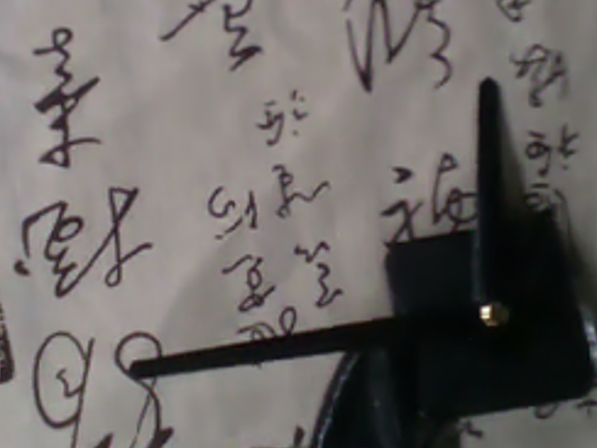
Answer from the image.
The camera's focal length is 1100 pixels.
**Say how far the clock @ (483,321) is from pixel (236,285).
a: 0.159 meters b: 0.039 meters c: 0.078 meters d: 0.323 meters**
c: 0.078 meters

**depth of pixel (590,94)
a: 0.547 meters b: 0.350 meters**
b: 0.350 meters

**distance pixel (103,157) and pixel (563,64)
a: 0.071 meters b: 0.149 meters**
b: 0.149 meters

